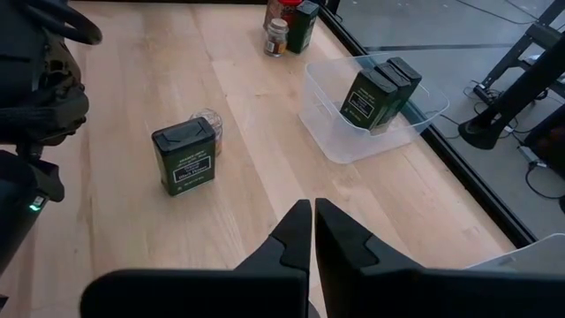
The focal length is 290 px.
Operator: Set the gripper width for the lone green tin: how wide is it? Answer in cm.
Robot: 5.9 cm
